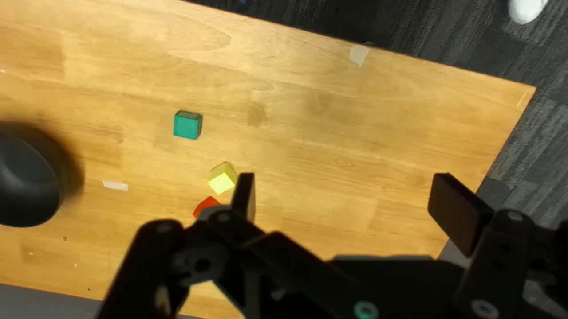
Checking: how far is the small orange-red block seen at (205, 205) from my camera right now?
545 millimetres
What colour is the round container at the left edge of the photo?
Black
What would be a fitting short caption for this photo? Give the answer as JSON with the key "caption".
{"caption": "A black gripper above a wooden table with small coloured blocks and a dark bowl"}
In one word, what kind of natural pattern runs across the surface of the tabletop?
Woodgrain
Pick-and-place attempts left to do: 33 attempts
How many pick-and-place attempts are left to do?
There are 33 attempts left to do.
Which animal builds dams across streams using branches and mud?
The beaver
